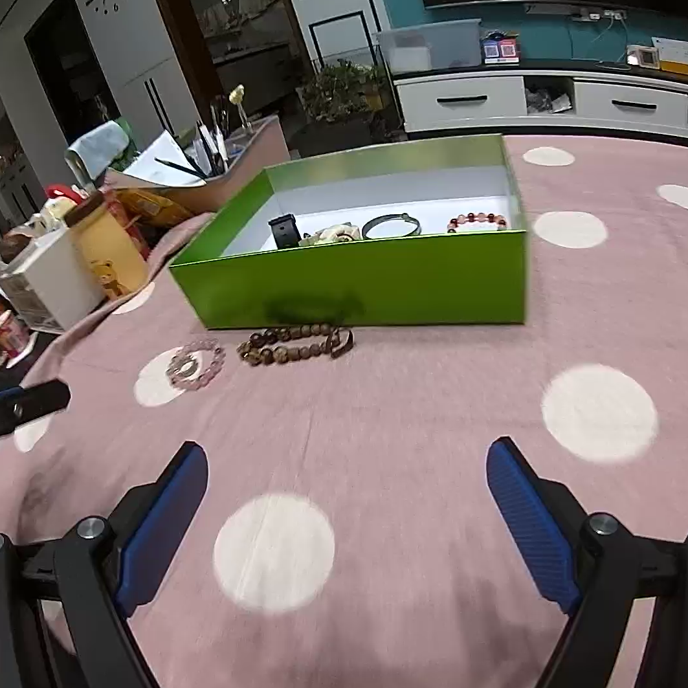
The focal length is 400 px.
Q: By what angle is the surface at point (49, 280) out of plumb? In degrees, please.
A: 0 degrees
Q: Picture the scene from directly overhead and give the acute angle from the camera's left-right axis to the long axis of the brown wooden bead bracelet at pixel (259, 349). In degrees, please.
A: 7 degrees
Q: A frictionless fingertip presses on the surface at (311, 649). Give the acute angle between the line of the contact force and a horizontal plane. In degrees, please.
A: 90 degrees
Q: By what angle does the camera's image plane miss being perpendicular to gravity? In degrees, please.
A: 48 degrees
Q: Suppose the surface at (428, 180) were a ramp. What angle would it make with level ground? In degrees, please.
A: 89 degrees
